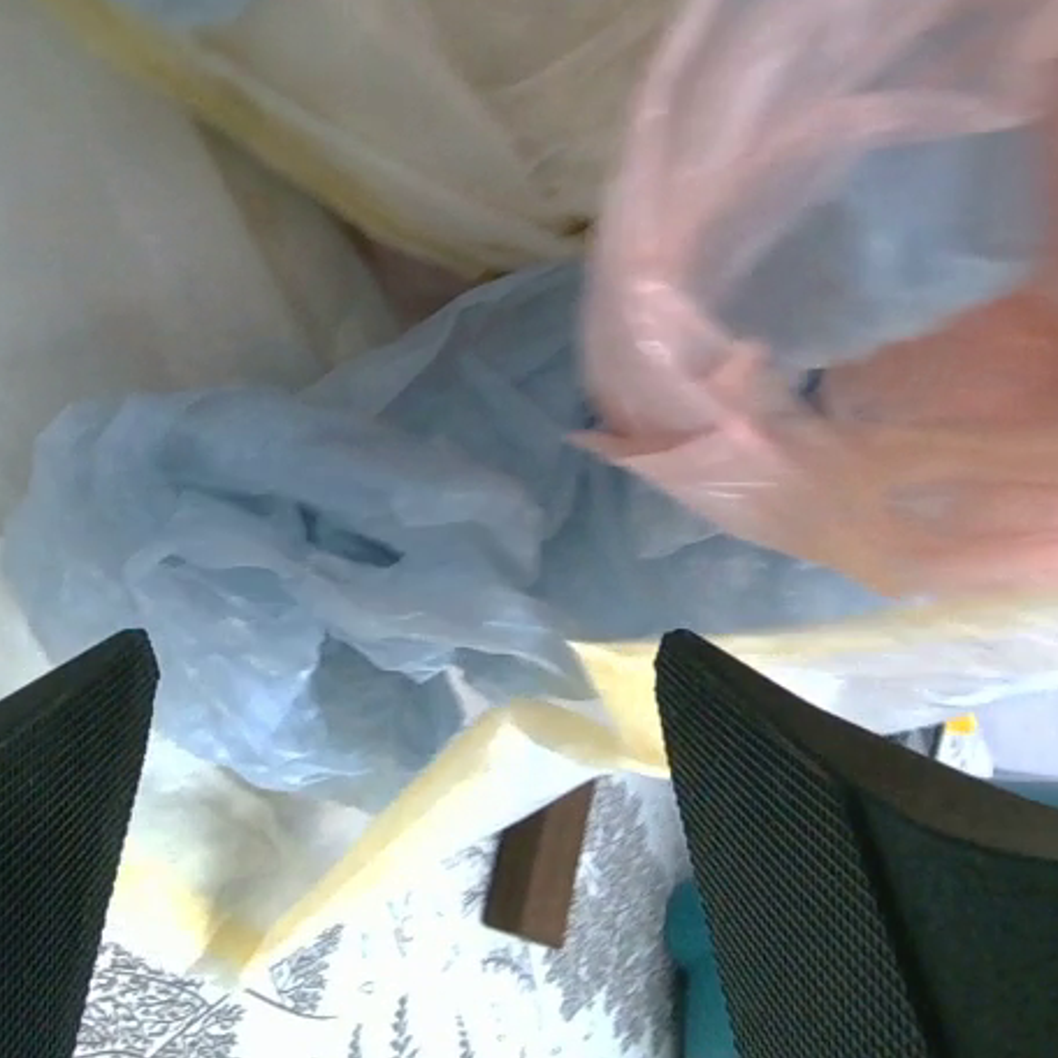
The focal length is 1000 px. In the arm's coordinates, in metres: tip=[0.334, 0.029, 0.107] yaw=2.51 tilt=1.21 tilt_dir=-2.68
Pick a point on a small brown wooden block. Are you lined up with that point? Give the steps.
Small brown wooden block: pixel (537, 864)
Going straight down, the gripper lands at: (205, 636)
Error right in the image ~ 0.169 m
Error up in the image ~ -0.076 m
Image right, in the arm's axes = (cos(yaw), sin(yaw)) = (cos(2.51), sin(2.51)) = (-0.807, 0.590)
Image up, in the arm's axes = (-sin(yaw), cos(yaw)) = (-0.590, -0.807)
Move = error right * image right + error up * image up = 0.169 * (-0.807, 0.590) + (-0.076) * (-0.590, -0.807) = (-0.092, 0.161) m
Target = tip + move = (0.334, 0.029) + (-0.092, 0.161) = (0.242, 0.190) m
Distance to move = sqrt((-0.092)**2 + 0.161**2) = 0.185 m
Lined up (within 0.02 m)? 0.185 >= 0.02, so no
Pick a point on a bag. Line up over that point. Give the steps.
Bag: pixel (421, 73)
Going straight down, the gripper lands at: (205, 636)
Error right in the image ~ 0.037 m
Error up in the image ~ 0.117 m
Image right, in the arm's axes = (cos(yaw), sin(yaw)) = (cos(2.51), sin(2.51)) = (-0.807, 0.590)
Image up, in the arm's axes = (-sin(yaw), cos(yaw)) = (-0.590, -0.807)
Move = error right * image right + error up * image up = 0.037 * (-0.807, 0.590) + 0.117 * (-0.590, -0.807) = (-0.099, -0.073) m
Target = tip + move = (0.334, 0.029) + (-0.099, -0.073) = (0.235, -0.044) m
Distance to move = sqrt((-0.099)**2 + (-0.073)**2) = 0.123 m
Lined up before moving (within 0.02 m)? 0.123 >= 0.02, so no
